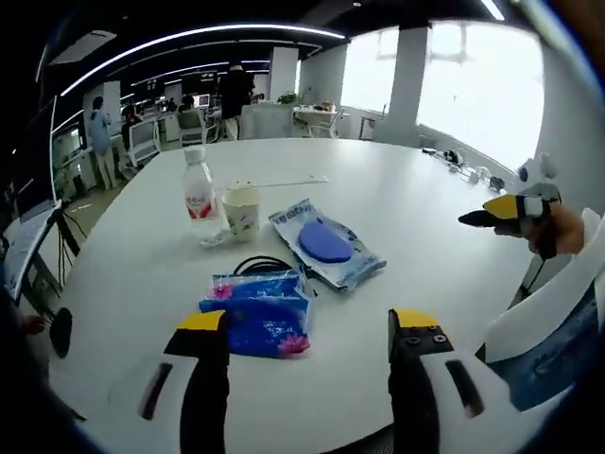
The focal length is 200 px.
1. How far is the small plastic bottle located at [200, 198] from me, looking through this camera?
27.5 centimetres
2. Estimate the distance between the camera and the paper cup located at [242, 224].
32.6 centimetres
